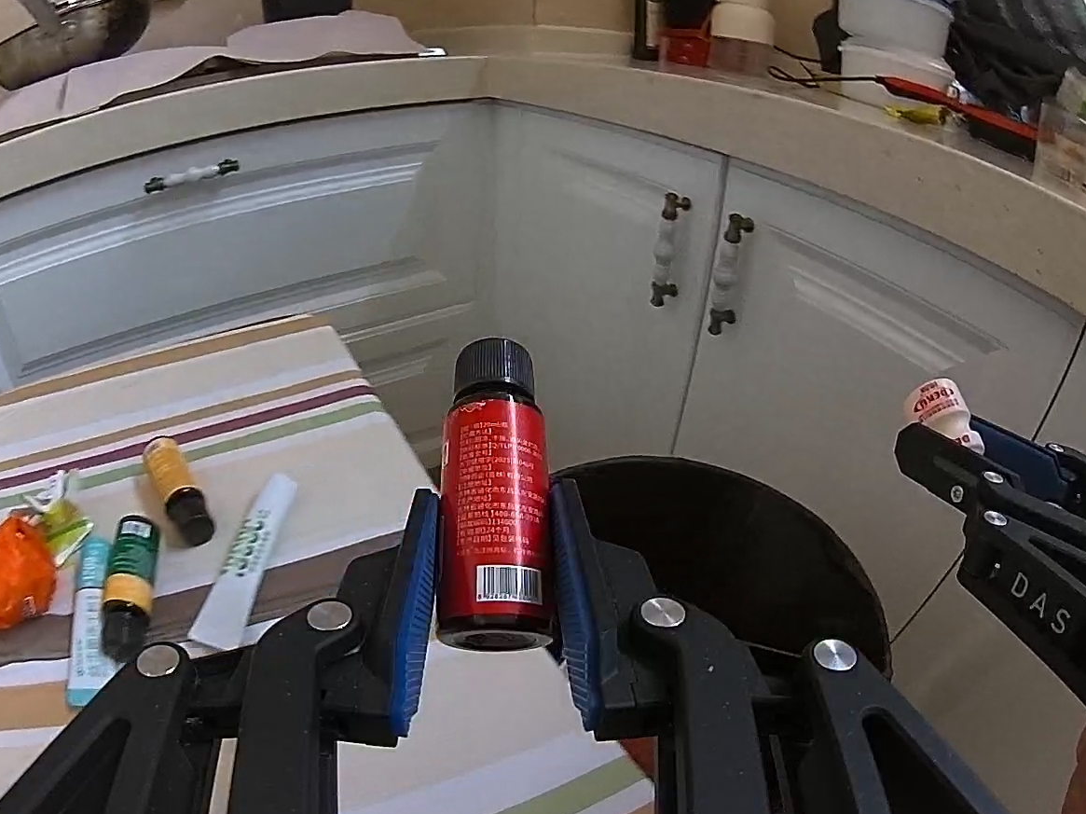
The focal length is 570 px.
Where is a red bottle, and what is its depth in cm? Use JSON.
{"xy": [493, 485], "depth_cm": 11.2}
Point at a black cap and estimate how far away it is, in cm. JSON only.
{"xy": [488, 363], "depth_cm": 13.6}
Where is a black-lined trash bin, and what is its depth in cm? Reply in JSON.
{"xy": [721, 539], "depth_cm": 39.7}
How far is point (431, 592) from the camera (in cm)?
9.7
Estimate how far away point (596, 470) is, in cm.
39.4
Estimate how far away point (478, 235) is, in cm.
85.5
